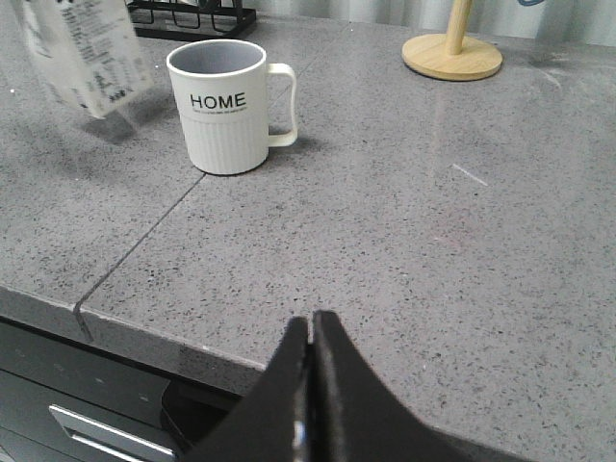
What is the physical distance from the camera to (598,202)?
1.291ft

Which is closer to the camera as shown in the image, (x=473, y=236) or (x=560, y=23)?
(x=473, y=236)

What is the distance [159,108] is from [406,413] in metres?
0.525

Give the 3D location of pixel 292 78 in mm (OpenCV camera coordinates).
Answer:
(-11, -122, 410)

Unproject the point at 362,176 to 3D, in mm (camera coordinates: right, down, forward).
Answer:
(52, -39, 429)

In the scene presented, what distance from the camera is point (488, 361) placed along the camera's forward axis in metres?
0.280

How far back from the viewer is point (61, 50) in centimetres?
41.3

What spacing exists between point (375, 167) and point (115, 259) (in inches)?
9.32

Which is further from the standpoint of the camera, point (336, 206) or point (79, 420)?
point (79, 420)

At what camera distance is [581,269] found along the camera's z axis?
336 millimetres

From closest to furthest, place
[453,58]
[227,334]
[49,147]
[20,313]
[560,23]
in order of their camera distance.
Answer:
[227,334], [20,313], [49,147], [453,58], [560,23]

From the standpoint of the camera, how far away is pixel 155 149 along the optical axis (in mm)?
470

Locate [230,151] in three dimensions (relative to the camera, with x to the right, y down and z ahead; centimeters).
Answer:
(-6.5, -6.0, 41.3)

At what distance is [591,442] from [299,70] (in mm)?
508

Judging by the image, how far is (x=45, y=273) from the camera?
0.342 m

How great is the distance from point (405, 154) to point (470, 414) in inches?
10.27

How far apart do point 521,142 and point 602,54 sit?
0.290 metres

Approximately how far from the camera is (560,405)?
0.259 m

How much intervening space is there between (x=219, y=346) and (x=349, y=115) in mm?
317

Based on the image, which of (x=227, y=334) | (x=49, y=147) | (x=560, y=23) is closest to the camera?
(x=227, y=334)

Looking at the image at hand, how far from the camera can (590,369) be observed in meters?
0.275

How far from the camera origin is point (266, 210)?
393 mm

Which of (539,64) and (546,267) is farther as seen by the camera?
(539,64)
